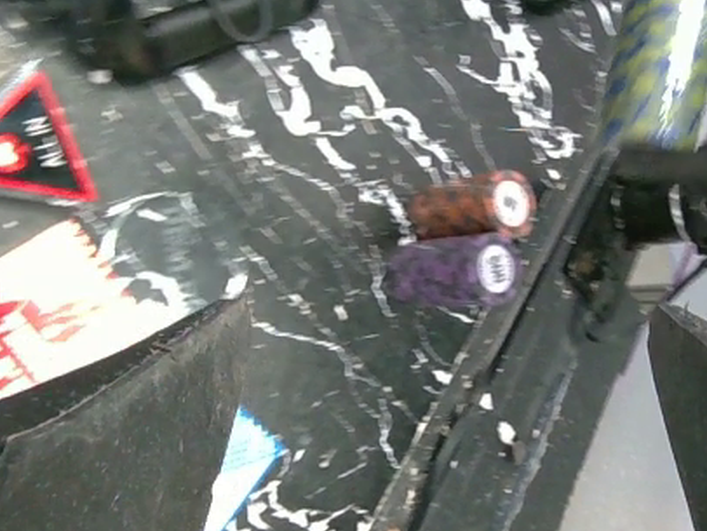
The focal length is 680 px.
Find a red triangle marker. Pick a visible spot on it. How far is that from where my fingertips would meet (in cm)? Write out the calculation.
Where the fingertips would meet: pixel (448, 318), depth: about 14.9 cm
Red triangle marker: pixel (20, 150), depth: about 26.8 cm
Forward = object depth - fingertip depth = 26.8 - 14.9 = 11.9 cm
Right of the fingertips: about -17.2 cm
Down from the fingertips: about -5.2 cm
Total distance = sqrt(forward^2 + right^2 + down^2) = sqrt(11.9^2 + (-17.2)^2 + (-5.2)^2) = 21.6 cm
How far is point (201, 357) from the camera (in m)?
0.12
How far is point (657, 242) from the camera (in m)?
0.57
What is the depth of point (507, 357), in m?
0.48
